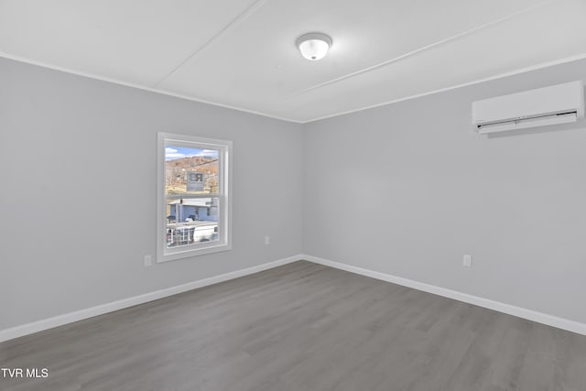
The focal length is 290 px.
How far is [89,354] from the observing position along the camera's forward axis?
2.31 metres

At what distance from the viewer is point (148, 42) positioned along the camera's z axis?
2.30 meters

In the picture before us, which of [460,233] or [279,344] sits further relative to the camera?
[460,233]

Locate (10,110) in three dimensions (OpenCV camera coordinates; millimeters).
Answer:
(-2504, -755, 2557)

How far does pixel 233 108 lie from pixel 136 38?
1.99m

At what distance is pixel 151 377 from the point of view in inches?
80.1

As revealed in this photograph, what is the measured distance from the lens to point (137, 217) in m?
3.31

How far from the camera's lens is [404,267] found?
3881 mm

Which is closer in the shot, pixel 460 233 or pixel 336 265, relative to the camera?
pixel 460 233

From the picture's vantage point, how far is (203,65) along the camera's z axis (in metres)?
2.77

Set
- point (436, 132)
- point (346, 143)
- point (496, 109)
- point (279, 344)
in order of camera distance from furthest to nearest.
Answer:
point (346, 143) > point (436, 132) > point (496, 109) > point (279, 344)

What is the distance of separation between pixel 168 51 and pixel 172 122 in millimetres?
1221

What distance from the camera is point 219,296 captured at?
354cm

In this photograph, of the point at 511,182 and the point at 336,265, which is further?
the point at 336,265

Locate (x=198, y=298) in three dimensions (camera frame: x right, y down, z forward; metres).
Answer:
(-1.13, 1.24, 3.45)

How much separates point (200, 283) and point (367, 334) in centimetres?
227

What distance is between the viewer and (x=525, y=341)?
2500 mm

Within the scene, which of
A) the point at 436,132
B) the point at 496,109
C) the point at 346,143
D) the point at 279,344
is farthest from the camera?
the point at 346,143

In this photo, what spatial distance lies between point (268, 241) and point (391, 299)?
2.09m

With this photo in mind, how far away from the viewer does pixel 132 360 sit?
2234mm

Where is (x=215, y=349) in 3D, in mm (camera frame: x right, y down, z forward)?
(-642, 1276, 2393)

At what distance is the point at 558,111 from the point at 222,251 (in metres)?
4.01

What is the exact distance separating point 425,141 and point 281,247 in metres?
2.75
